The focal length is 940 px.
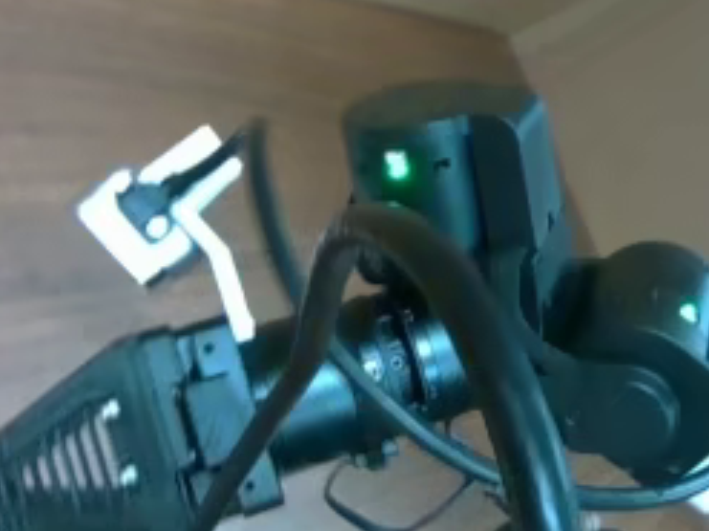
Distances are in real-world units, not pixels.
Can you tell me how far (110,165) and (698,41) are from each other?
655mm

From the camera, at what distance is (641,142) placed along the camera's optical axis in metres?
1.018

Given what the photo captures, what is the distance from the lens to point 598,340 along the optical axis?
0.992 feet

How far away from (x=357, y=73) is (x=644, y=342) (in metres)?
0.571

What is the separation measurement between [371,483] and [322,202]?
0.698 feet

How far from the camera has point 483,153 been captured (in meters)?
0.303

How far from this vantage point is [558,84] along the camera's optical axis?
1062mm

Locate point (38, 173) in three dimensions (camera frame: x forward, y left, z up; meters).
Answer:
(0.554, 0.166, 0.051)

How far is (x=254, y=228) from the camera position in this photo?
65.8 cm

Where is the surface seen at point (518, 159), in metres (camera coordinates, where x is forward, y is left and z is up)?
(0.301, -0.053, 0.035)

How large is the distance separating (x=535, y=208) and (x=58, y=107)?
0.359m

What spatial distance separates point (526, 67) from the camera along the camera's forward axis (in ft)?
3.548

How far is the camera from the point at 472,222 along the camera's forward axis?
30.8cm

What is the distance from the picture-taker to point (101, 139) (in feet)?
1.954

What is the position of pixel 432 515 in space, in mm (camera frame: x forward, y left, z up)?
(679, -57, -180)

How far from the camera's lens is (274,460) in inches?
13.19

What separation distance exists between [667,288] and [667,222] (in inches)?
29.21
